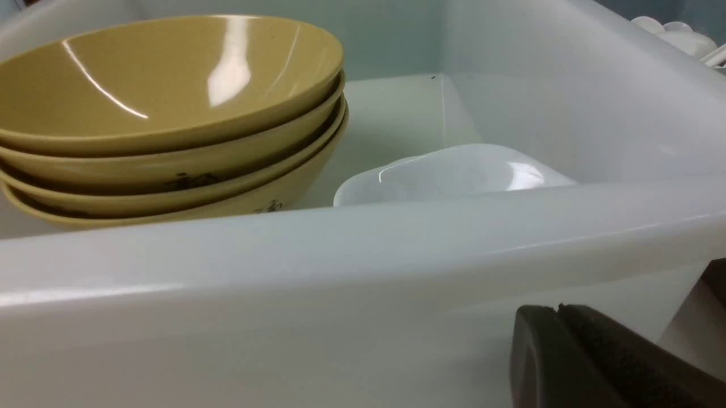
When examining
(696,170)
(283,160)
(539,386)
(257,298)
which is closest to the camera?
(539,386)

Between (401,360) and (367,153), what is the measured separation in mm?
309

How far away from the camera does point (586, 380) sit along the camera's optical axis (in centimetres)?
8.8

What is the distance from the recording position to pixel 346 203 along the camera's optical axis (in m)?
0.26

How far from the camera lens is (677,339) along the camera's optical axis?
0.27 m

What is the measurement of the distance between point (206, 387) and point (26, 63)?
0.26 m

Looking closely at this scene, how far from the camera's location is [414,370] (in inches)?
6.68

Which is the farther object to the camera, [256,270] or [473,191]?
[473,191]

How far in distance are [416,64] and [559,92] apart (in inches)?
11.90

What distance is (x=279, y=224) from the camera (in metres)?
0.14

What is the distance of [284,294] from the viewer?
0.418 feet

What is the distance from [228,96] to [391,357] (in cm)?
27.2

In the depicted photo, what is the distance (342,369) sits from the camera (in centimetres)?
16.3

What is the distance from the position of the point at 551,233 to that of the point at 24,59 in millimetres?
320

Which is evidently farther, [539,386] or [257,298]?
[257,298]

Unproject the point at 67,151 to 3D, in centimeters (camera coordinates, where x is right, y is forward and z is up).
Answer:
(-14.0, 24.3, 2.8)

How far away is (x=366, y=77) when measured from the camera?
1.930 feet

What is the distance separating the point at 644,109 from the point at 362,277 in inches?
6.54

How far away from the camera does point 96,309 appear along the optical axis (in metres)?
0.12

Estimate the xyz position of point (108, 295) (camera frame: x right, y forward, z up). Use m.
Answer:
(-0.061, 0.123, -0.020)

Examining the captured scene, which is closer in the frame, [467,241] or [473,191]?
[467,241]

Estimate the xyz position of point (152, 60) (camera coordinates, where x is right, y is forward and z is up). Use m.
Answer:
(-0.153, 0.369, 0.108)

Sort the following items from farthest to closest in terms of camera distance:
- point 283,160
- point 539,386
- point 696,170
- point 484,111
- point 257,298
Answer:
point 484,111 → point 283,160 → point 696,170 → point 257,298 → point 539,386
